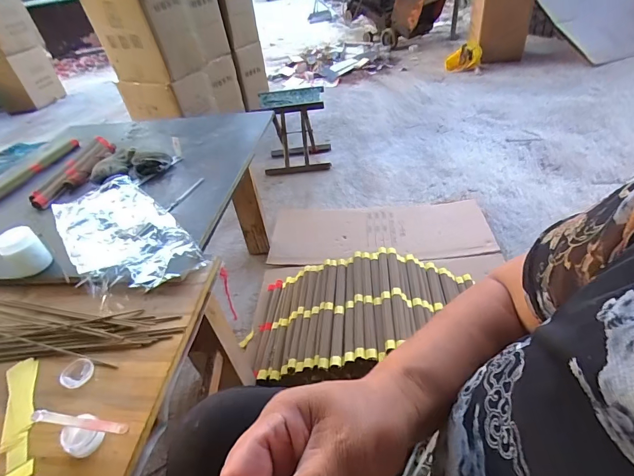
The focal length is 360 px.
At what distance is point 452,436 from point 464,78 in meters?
2.407

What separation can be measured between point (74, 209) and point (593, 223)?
0.809m

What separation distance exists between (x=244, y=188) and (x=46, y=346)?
0.683 meters

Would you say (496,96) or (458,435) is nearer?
(458,435)

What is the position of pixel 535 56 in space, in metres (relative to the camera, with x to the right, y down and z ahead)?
(1.395, -1.156, 2.323)

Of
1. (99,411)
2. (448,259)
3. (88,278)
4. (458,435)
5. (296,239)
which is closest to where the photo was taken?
(458,435)

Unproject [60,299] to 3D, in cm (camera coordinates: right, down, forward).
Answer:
(-40.1, 9.6, 57.2)

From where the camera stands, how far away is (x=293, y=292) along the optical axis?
40.51 inches

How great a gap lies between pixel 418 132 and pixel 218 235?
109.8 cm

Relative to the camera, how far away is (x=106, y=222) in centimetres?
68.7

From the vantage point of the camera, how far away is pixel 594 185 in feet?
4.194

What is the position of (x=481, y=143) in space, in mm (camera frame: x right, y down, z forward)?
(730, -418, 1615)

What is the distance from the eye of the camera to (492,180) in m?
1.386

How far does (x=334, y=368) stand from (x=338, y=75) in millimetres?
2283

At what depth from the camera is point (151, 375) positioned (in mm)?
453

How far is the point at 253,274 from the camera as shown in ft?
3.786

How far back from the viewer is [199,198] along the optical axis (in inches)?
28.68

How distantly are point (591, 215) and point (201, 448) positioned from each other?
1.247 feet

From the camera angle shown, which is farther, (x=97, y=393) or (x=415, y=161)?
(x=415, y=161)

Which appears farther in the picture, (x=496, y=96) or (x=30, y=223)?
(x=496, y=96)

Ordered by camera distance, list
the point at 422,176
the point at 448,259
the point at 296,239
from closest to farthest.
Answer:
the point at 448,259 < the point at 296,239 < the point at 422,176

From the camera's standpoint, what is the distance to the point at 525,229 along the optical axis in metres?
1.176

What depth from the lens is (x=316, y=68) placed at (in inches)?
105.06
